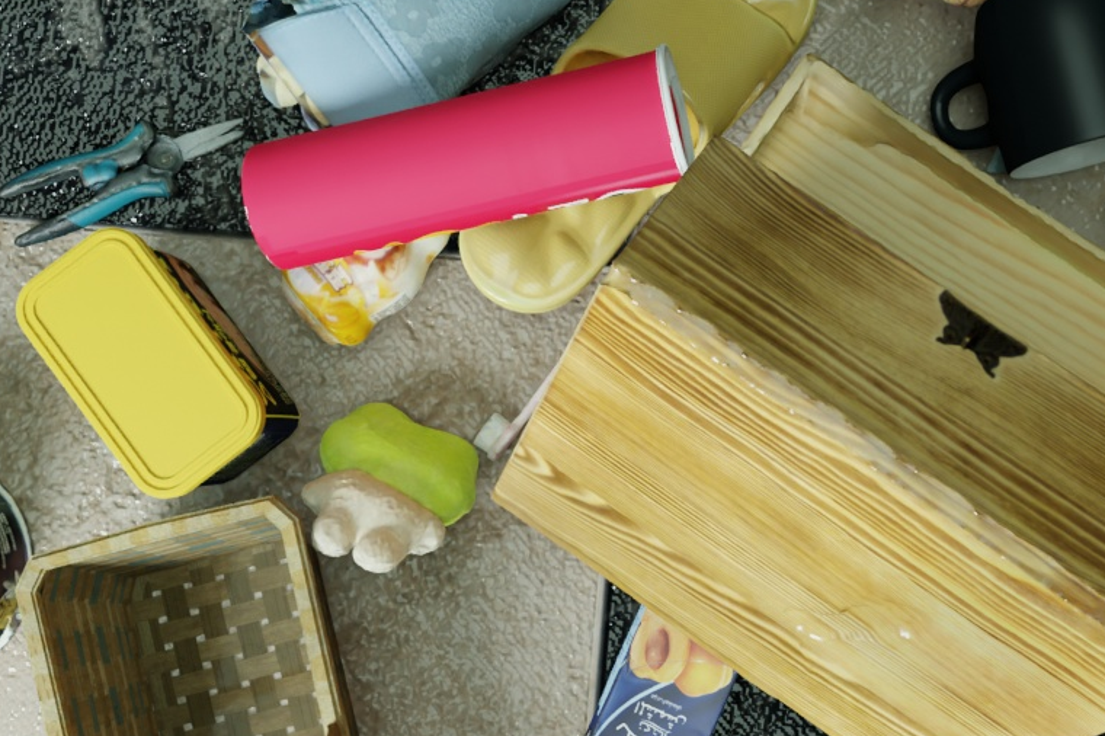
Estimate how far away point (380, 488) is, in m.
0.701
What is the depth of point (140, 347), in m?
0.689
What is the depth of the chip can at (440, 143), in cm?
67.7
